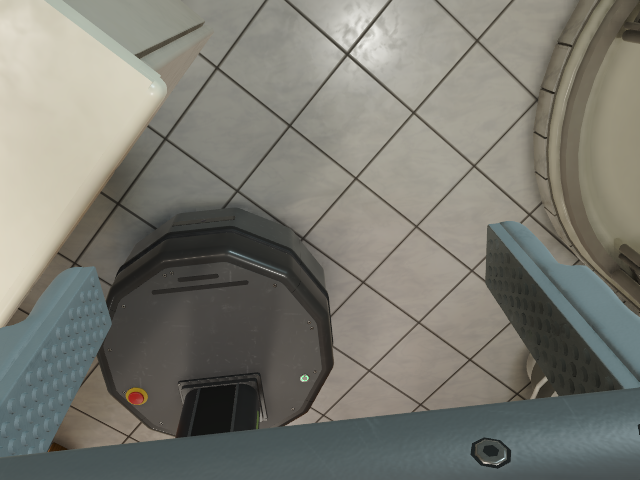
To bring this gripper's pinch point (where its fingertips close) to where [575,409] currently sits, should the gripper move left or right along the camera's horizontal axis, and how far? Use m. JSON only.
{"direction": "right", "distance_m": 0.040}

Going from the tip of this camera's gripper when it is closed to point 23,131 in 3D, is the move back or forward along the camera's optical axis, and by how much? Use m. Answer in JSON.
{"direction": "forward", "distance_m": 0.296}

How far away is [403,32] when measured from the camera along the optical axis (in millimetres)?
1201

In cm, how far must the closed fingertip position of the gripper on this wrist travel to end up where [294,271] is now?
100.0

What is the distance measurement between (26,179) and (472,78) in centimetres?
101.9

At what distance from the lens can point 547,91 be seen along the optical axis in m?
1.232

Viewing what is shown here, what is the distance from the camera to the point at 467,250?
1428mm

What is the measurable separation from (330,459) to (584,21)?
1.294 m

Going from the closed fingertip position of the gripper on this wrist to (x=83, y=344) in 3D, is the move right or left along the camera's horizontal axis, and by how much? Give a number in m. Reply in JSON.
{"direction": "left", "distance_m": 0.053}

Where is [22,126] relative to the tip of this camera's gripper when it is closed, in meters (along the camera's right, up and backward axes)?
(-0.235, 0.102, -0.294)

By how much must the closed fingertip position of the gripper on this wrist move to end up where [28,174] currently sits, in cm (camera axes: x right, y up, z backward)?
(-23.9, 6.5, -31.1)

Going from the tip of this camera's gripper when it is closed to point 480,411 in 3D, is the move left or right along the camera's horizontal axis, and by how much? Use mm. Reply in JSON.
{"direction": "right", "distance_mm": 28}

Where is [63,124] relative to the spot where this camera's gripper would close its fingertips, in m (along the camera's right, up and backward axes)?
(-0.202, 0.104, -0.295)

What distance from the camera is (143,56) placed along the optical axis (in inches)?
21.14

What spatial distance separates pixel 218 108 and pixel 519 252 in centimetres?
117.7

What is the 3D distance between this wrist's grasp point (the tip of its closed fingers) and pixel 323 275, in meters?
1.189

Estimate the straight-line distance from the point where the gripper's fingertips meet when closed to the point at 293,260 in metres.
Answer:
1.040

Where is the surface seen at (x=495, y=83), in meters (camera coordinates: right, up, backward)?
(0.392, 0.350, -1.257)

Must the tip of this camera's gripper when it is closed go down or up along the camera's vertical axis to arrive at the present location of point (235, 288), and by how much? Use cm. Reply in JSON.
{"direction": "down", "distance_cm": 8.9}

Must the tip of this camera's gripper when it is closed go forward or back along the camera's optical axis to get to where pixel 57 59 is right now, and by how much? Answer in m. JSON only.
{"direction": "forward", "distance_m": 0.274}
